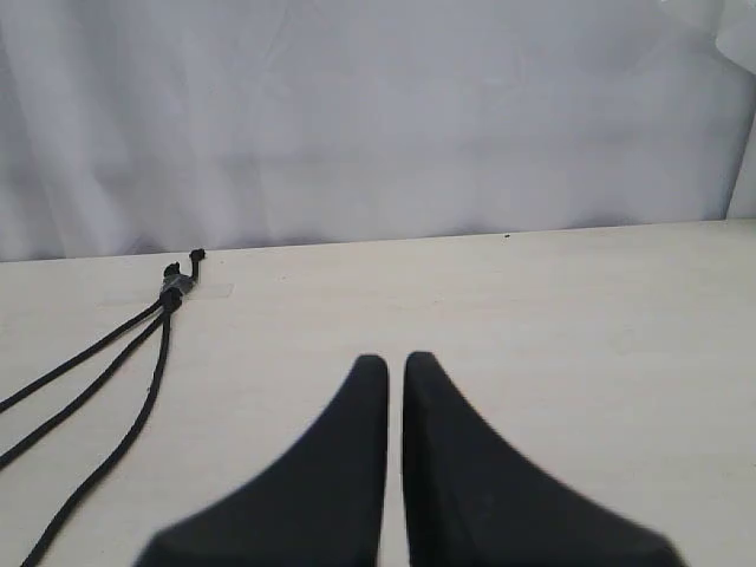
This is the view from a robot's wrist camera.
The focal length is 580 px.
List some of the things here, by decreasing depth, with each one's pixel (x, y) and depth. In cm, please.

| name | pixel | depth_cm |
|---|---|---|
| black cable | [99, 345] | 56.0 |
| black cable | [93, 388] | 49.7 |

